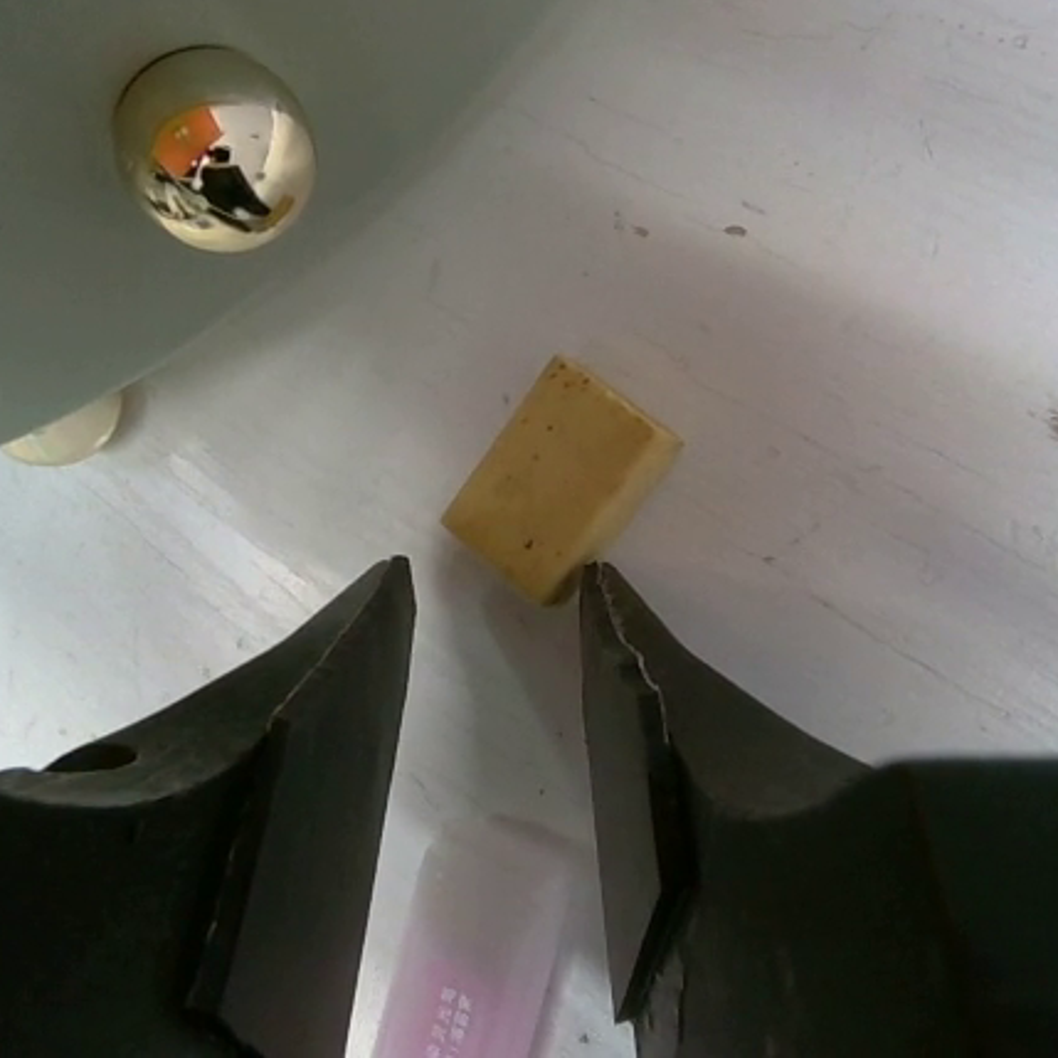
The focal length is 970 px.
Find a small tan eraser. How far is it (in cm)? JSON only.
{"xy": [561, 477], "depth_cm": 14.5}
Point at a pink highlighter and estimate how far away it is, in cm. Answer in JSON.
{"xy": [462, 960], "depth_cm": 14.6}
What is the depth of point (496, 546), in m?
0.150
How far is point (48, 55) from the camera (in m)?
0.099
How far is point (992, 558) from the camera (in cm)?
12.9
